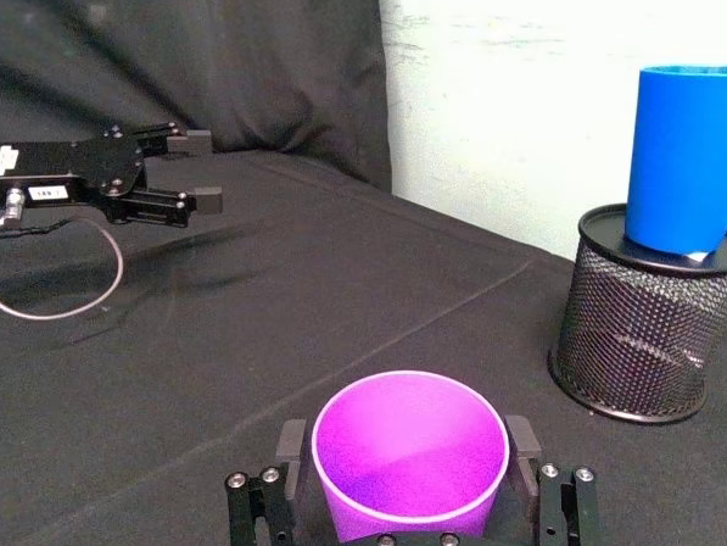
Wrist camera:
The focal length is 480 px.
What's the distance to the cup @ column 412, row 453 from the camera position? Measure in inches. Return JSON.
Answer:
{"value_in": 6.7}
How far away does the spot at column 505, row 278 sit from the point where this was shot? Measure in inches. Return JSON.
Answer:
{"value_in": 16.3}
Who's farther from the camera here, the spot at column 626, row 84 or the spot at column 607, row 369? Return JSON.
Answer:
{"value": "spot at column 626, row 84"}
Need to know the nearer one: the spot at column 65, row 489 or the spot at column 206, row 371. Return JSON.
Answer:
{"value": "spot at column 65, row 489"}
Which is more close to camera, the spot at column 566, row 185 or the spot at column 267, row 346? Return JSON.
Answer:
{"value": "spot at column 267, row 346"}
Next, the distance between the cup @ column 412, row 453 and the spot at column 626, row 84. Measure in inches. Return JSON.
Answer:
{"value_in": 24.3}
